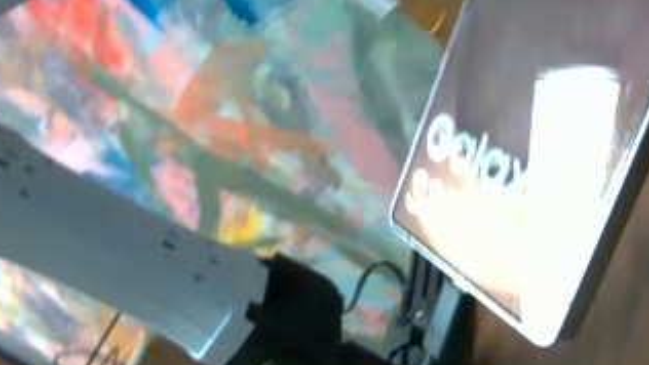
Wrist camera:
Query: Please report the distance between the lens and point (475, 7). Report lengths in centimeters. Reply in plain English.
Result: It's about 19.1 cm away.
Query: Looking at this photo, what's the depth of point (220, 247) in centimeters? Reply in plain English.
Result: About 42.3 cm from the camera.
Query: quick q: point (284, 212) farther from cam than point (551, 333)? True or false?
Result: true
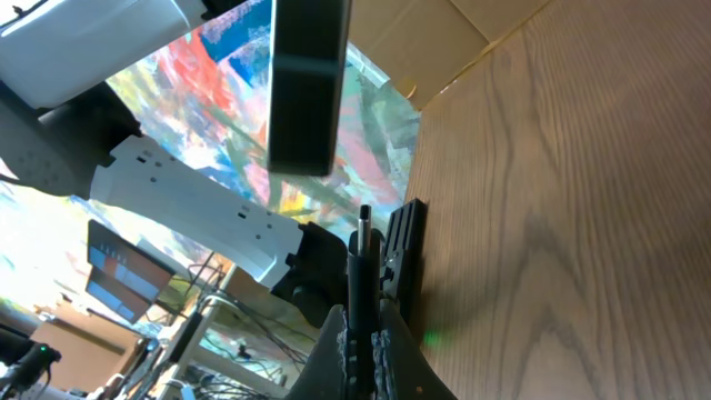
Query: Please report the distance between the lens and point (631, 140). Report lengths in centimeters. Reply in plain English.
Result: It's about 33.0 cm away.
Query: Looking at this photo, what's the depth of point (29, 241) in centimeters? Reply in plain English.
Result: About 229.2 cm from the camera.
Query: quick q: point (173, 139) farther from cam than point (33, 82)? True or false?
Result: true
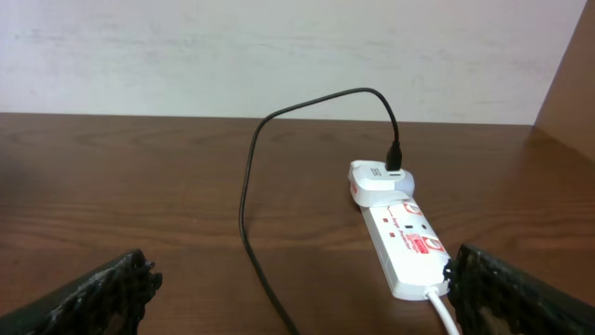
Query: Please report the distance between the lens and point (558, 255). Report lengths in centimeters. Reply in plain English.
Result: It's about 33.5 cm away.
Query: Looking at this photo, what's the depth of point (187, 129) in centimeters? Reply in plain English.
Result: About 55.2 cm from the camera.
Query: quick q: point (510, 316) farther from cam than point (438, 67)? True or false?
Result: false
